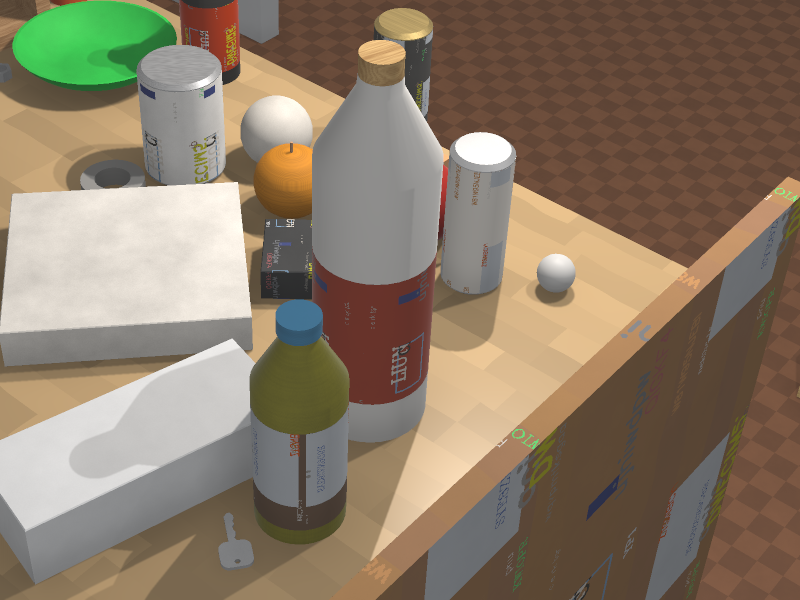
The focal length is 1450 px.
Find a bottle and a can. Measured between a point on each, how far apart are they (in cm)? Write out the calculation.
Bottle: pixel (378, 243), depth ≈ 96.7 cm
Can: pixel (182, 115), depth ≈ 126.7 cm
Gap in the image plane ≈ 21.4 cm
Depth gap = 126.7 - 96.7 = 30.0 cm
Total distance = √(gap in the image plane² + depth gap²) = √(21.4² + 30.0²) = 36.9 cm
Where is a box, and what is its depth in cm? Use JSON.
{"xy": [124, 274], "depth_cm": 117.2}
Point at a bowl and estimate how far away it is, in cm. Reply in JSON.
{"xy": [91, 43], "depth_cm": 149.6}
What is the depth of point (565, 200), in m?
2.780
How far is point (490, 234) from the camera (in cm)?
118.1
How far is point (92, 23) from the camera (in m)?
1.506
